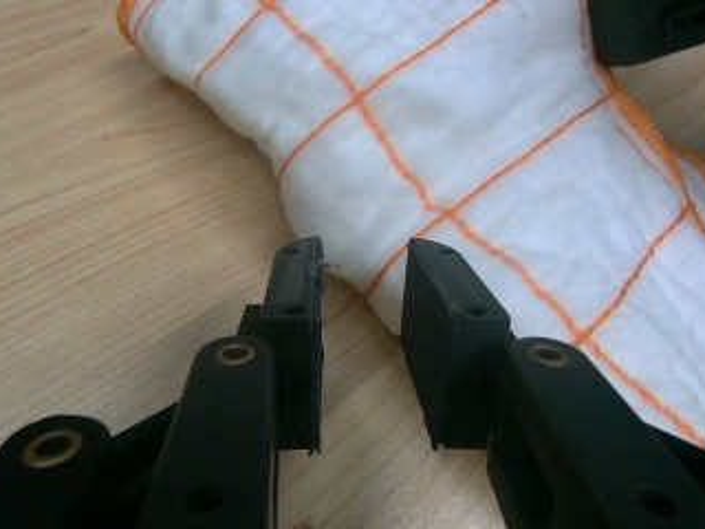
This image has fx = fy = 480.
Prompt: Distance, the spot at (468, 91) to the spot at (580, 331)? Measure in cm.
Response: 7.3cm

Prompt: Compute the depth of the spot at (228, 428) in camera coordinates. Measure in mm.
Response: 56mm

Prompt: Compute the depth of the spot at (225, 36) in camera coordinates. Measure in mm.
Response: 137mm

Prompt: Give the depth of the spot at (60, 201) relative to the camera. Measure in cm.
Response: 14.2cm

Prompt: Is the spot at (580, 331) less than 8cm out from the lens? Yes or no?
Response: no

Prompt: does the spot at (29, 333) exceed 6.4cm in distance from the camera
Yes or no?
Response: yes

